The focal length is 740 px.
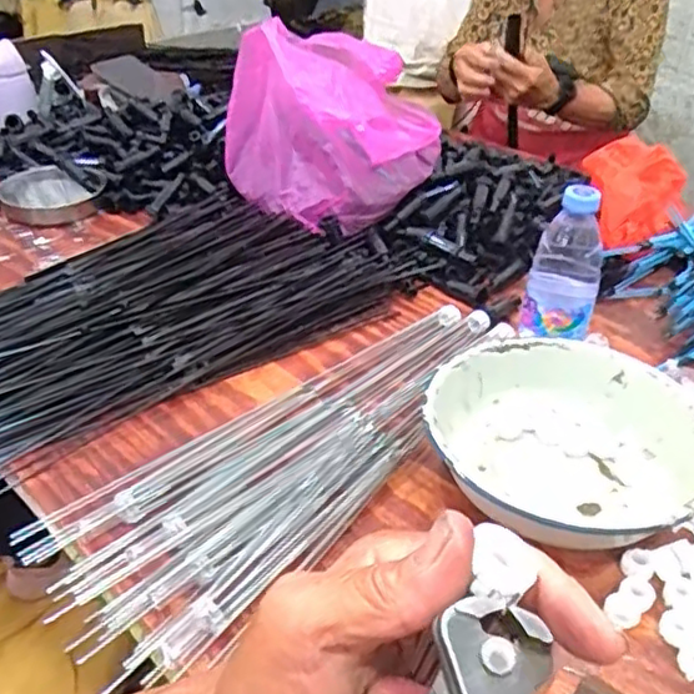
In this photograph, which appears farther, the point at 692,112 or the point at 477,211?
the point at 692,112

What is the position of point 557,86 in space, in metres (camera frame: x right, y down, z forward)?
(0.363, -0.450, 1.276)

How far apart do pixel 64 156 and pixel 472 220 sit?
0.559 metres

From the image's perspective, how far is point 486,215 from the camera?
2.818 feet

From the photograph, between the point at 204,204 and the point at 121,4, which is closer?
the point at 204,204

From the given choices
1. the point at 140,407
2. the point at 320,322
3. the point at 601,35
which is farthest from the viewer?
the point at 601,35

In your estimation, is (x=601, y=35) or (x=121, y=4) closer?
(x=601, y=35)

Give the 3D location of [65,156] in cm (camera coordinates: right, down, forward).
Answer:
(-38.1, -25.8, 100.5)

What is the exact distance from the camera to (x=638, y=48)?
1285 millimetres

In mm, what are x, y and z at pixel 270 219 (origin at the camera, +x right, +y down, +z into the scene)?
(-85, -141, 817)

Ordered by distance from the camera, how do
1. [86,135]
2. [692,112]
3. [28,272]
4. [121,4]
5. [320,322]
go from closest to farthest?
[320,322] → [28,272] → [86,135] → [692,112] → [121,4]

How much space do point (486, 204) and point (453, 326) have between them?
19.6 centimetres

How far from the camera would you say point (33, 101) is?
1179 mm

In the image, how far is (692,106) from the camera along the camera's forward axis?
64.80 inches

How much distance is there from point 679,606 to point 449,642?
356 millimetres

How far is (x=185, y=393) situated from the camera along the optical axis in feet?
2.151

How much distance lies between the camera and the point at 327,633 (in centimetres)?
21.2

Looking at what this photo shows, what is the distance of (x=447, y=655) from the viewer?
19.1cm

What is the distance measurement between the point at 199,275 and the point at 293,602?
55.8cm

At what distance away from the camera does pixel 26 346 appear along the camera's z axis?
645 mm

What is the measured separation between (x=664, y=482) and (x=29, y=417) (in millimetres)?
511

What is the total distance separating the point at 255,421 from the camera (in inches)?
23.90

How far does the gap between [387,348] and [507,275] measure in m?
0.201
